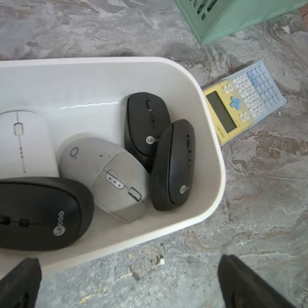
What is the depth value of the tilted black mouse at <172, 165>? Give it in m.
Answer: 0.196 m
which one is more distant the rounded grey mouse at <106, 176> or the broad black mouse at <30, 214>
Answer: the rounded grey mouse
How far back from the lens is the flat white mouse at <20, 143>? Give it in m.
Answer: 0.171 m
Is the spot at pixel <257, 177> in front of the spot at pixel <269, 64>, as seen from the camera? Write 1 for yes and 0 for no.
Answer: 1
